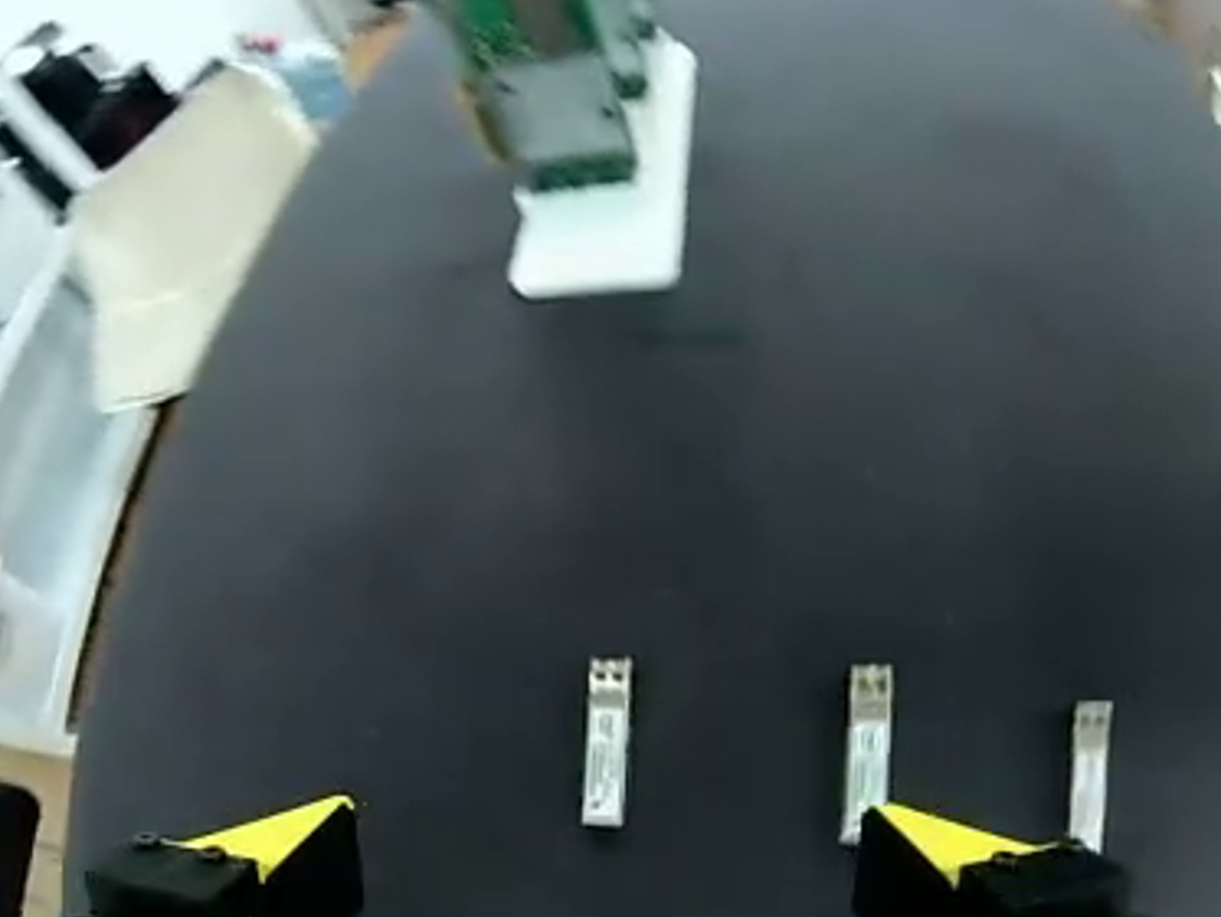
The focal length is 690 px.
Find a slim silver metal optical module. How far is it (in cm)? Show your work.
Location: (607, 673)
Edge pixels: (602, 827), (611, 660)
Span in the image = √((611 - 602)² + (827 - 660)²) = 167 px
Physical span ≈ 5.7 cm
Distance = focal length × physical span / span in the image = 690 × 5.7 / 167 = 23.6 cm
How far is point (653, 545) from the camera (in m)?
0.252
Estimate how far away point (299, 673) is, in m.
0.270
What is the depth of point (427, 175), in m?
0.382
